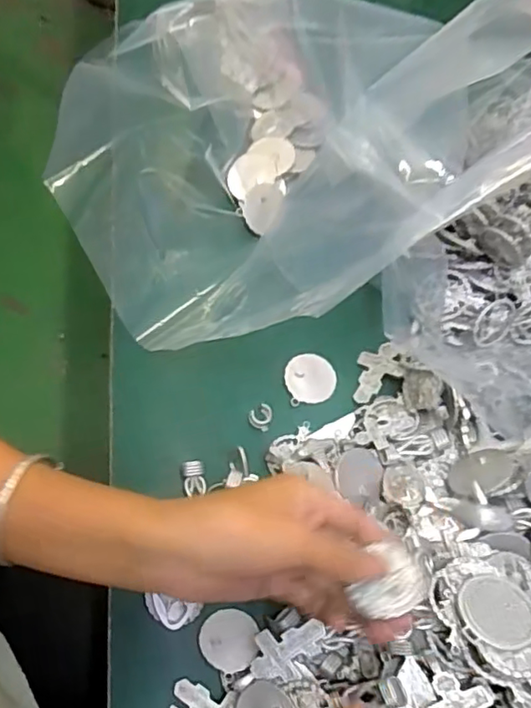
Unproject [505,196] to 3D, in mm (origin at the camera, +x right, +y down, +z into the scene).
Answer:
(154, -97, 464)

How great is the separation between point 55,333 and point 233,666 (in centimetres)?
96.8

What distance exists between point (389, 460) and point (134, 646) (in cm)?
20.3

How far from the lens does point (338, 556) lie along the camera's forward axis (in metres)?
0.282

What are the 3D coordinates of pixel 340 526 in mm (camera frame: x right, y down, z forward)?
(35, 94, 306)

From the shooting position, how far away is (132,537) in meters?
0.259

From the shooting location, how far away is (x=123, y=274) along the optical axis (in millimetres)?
414

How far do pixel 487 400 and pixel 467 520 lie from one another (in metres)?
0.086

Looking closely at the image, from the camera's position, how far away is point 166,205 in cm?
44.4

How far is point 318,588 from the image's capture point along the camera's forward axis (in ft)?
0.997

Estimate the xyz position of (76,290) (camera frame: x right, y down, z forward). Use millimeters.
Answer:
(-398, -113, 1177)

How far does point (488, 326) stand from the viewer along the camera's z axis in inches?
17.89

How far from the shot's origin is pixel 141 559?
0.856 ft

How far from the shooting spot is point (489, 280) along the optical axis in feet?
1.510

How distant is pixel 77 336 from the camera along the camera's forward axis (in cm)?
116.2

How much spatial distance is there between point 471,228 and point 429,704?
312 millimetres

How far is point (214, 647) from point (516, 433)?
0.236m
